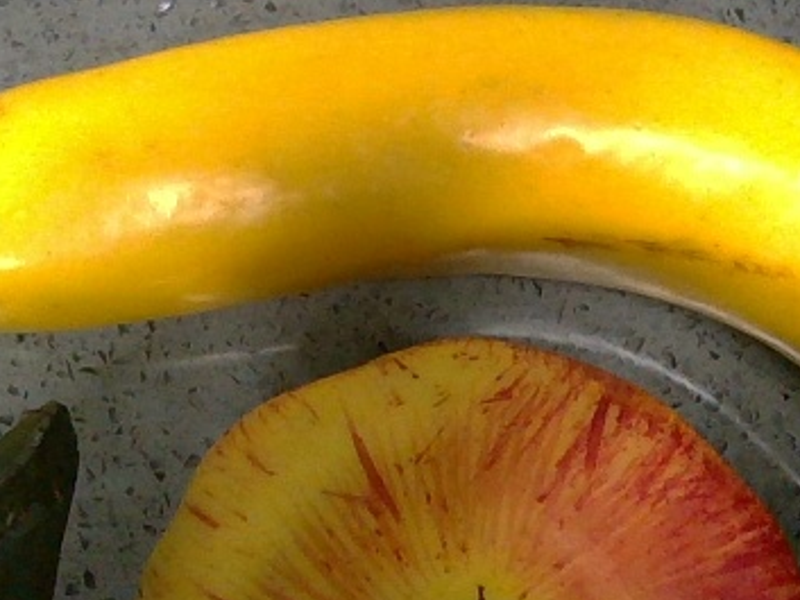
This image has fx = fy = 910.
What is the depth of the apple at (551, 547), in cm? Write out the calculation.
True size: about 5.6 cm
Edges: (157, 547), (789, 547)
Size in pixels = 789 - 157 = 632 px
Depth = focal length * true size / size in pixels = 910 * 5.6 / 632 = 8.1 cm
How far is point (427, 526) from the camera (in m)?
0.075
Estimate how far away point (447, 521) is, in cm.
7.5
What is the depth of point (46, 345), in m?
0.144
